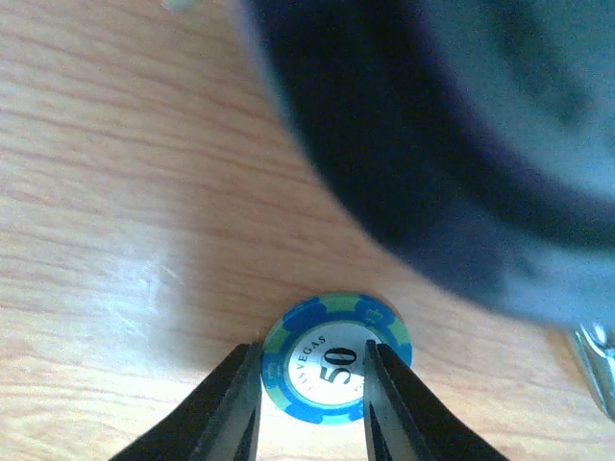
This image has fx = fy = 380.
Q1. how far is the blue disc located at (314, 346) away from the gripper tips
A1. Around 0.2 inches to the blue disc located at (314, 346).

